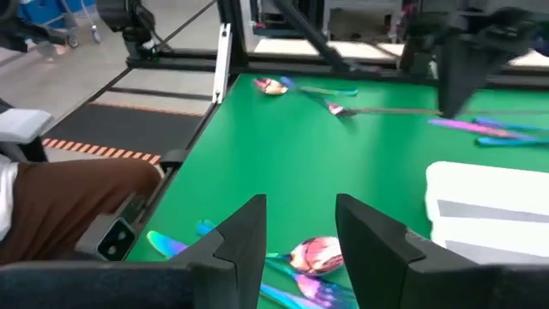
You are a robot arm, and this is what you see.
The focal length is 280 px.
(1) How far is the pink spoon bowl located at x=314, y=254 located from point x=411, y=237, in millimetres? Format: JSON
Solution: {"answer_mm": 235}
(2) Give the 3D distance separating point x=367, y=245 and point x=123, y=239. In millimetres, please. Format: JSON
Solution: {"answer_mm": 309}
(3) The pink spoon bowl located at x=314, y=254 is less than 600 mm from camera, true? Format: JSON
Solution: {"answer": true}
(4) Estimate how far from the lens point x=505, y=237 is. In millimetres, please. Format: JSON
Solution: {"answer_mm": 296}
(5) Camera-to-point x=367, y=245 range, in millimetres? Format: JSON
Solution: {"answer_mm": 77}
